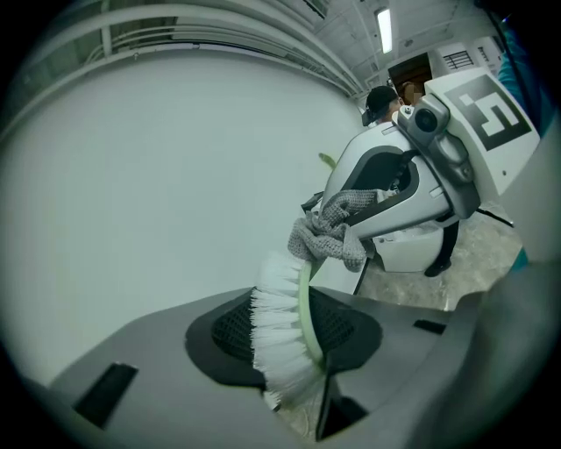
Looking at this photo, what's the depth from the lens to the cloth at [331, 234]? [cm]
about 9.7 cm
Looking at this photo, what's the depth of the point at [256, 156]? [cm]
about 67.2 cm
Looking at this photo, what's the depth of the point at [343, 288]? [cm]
about 101.9 cm
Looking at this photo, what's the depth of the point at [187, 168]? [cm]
about 46.5 cm
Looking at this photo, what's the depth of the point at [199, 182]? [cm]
about 49.3 cm
